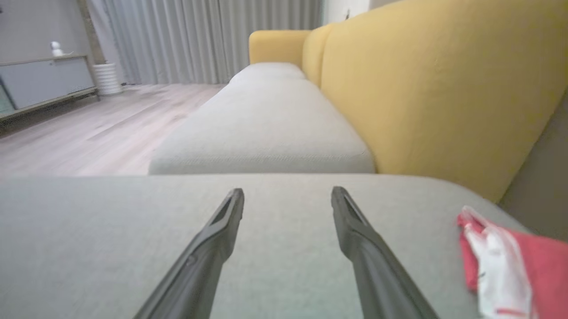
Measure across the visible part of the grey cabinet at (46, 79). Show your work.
Actual span ≈ 34.3 cm
Opposite edges: (44, 60), (49, 100)
Apparent span = √((49 − 44)² + (100 − 60)²) = 40 px
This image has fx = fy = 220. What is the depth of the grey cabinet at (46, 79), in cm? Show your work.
Distance = focal length × actual span ÷ apparent span = 220 × 34.3 ÷ 40 = 188.6 cm
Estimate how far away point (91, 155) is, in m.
1.256
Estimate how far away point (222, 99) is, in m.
0.874
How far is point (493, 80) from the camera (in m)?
0.380
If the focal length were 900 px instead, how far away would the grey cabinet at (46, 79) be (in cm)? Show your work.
Distance = focal length × actual span ÷ apparent span = 900 × 34.3 ÷ 40 = 771.7 cm
